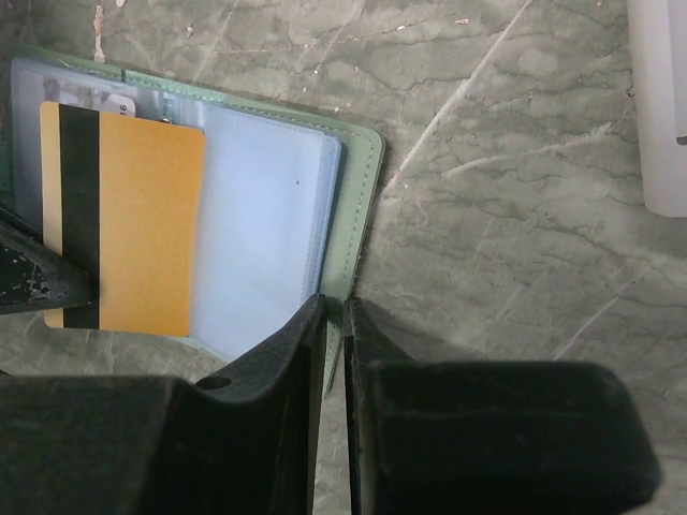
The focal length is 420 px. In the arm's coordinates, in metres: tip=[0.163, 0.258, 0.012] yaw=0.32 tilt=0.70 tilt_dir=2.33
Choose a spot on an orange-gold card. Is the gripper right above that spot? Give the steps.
Orange-gold card: at (122, 177)
Spot straight below the gripper: (344, 300)
Offset right in the image: about -0.078 m
Offset up in the image: about 0.043 m
Image right, in the arm's axes = (cos(yaw), sin(yaw)) = (cos(0.32), sin(0.32)) = (0.949, 0.315)
Image up, in the arm's axes = (-sin(yaw), cos(yaw)) = (-0.315, 0.949)
Move = offset right * image right + offset up * image up = -0.078 * (0.949, 0.315) + 0.043 * (-0.315, 0.949) = (-0.088, 0.016) m
Goal = tip + move = (0.163, 0.258) + (-0.088, 0.016) = (0.075, 0.274) m
Distance to move = sqrt((-0.088)^2 + 0.016^2) = 0.089 m
Lined up (within 0.02 m)? 0.089 >= 0.02, so no
